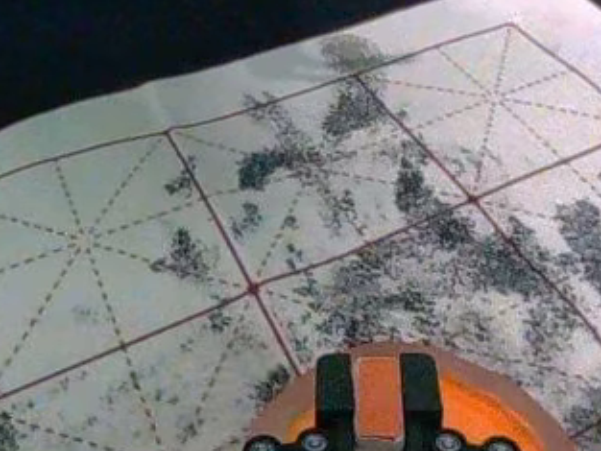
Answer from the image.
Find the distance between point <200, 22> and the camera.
0.407 m
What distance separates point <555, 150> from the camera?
0.328 m
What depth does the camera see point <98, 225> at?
0.309 m
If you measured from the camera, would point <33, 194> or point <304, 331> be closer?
point <304, 331>
